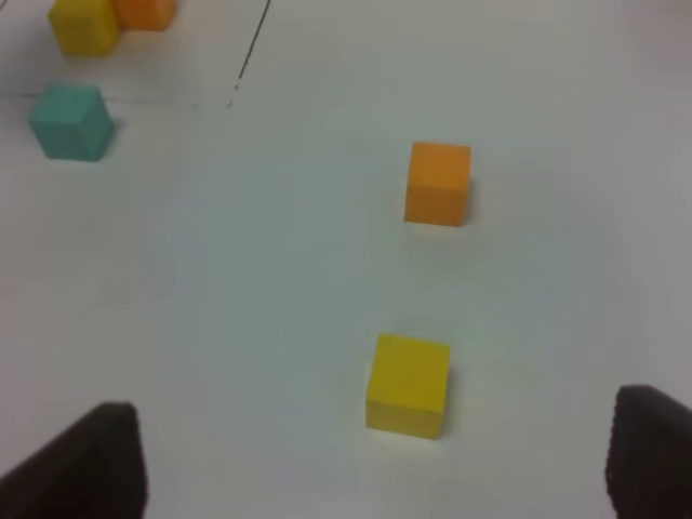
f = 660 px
As the camera sees it, are both 'the gripper isn't right of the orange block located at (440, 167)' and 'the orange block located at (440, 167) isn't left of the gripper' true? Yes.
Would shifting the orange block located at (440, 167) a little to the right in the picture bring it closer to the teal cube located at (72, 127) there? No.
